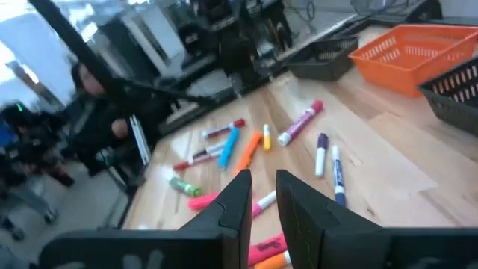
Q1. How far should the hand move laterally to line up with the green marker at pixel column 193, row 190? Report lengths in centimetres. Roughly is fine.
A1. 10 centimeters left

Q2. find the forward offset of the light-blue marker at pixel column 222, row 161 from the fingertips along the tool axis
Report lengths in centimetres. Roughly is fine.
A2. Roughly 33 centimeters

Q3. How far laterally do the gripper fingers have to travel to be aligned with the light-blue marker at pixel column 222, row 161? Report lengths in centimetres. Roughly is fine.
A3. 4 centimeters left

Q4. Tell me whether the hand should shift up or down, as the wrist camera sees it, to point at the green marker at pixel column 193, row 190.
A4. Down

Q5. remaining gripper advance to the green marker at pixel column 193, row 190? Report lengths in centimetres. Roughly is fine.
A5. Roughly 28 centimeters

